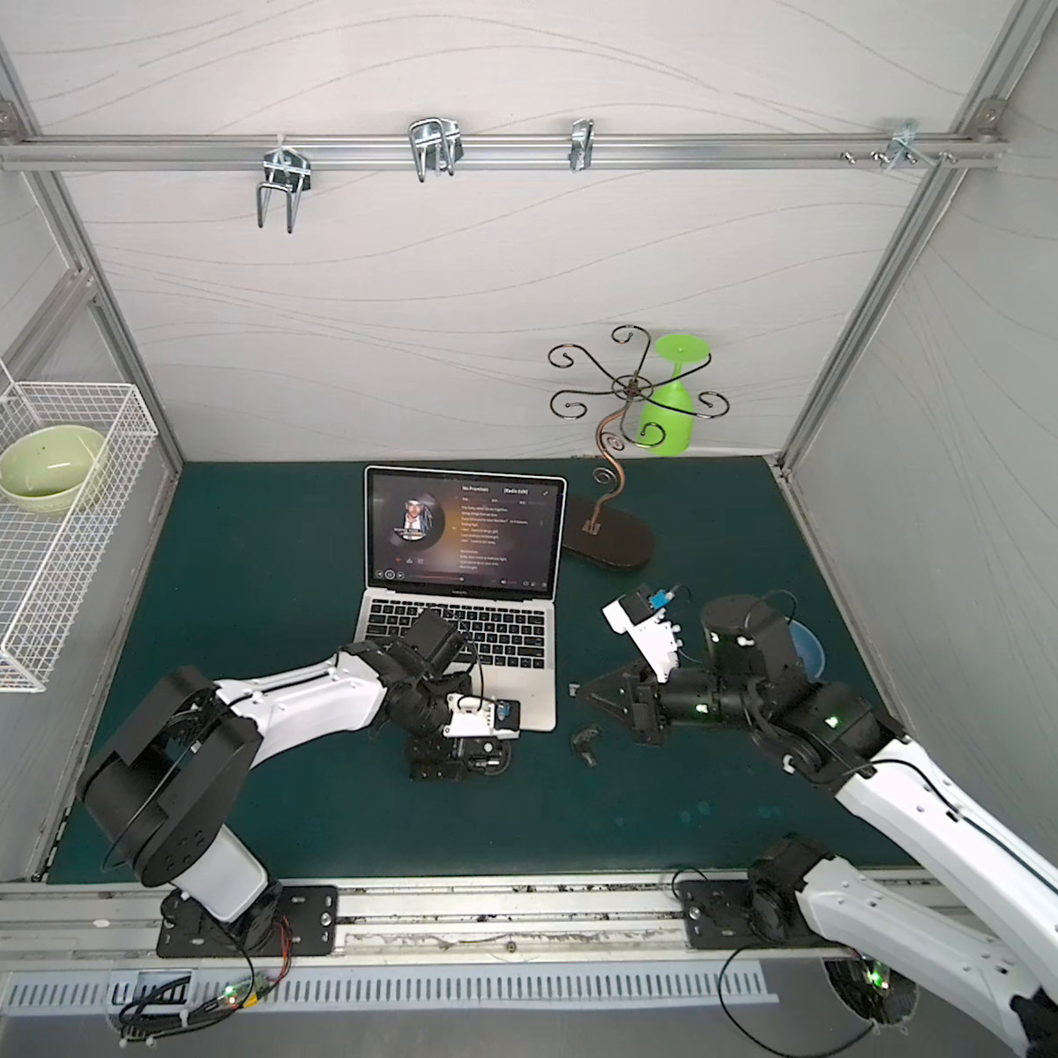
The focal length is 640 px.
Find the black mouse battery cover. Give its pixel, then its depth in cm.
(582, 739), 89.5 cm
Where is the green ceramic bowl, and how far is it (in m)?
(44, 469), 0.749 m
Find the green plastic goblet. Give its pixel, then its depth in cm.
(670, 410), 85.8 cm
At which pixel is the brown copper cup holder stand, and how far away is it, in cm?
(625, 399), 88.4 cm
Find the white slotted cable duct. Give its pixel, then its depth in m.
(498, 987), 0.717 m
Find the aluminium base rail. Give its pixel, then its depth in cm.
(616, 922), 76.6 cm
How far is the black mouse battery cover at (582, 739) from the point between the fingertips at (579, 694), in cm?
21.5
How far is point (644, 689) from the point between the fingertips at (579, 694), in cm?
11.0
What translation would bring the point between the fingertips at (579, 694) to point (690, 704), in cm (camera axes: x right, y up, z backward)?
9.0, 1.6, 9.4
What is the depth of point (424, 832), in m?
0.824
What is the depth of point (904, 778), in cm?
49.1
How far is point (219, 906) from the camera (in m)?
0.603
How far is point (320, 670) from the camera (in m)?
0.593
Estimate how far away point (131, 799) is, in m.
0.456
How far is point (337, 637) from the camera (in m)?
0.991
